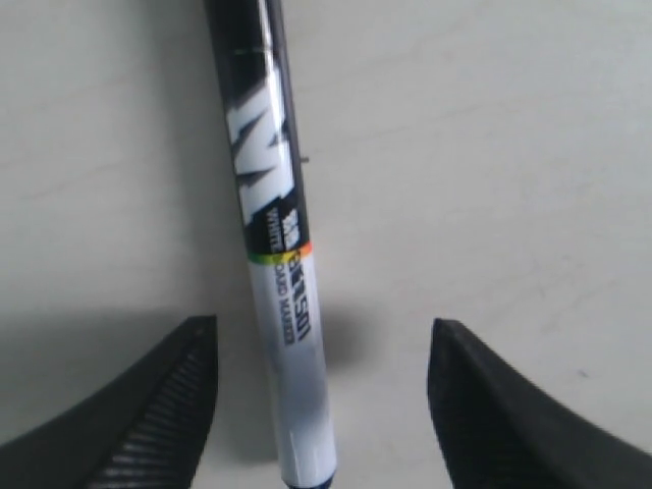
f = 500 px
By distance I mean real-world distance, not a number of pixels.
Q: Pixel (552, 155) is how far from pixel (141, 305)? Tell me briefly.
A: The estimated distance from pixel (552, 155) to pixel (141, 305) is 0.106 meters.
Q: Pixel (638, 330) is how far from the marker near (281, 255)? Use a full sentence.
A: The estimated distance from pixel (638, 330) to the marker near (281, 255) is 0.102 meters.
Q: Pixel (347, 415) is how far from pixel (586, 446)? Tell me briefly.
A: The estimated distance from pixel (347, 415) to pixel (586, 446) is 0.080 meters.
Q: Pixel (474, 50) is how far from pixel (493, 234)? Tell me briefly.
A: The estimated distance from pixel (474, 50) to pixel (493, 234) is 0.044 meters.
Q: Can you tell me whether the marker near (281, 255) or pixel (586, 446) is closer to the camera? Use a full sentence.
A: Between pixel (586, 446) and the marker near (281, 255), the nearer to the camera turns out to be pixel (586, 446).
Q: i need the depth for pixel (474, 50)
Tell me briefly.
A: Measured from the camera, pixel (474, 50) is 0.111 meters away.
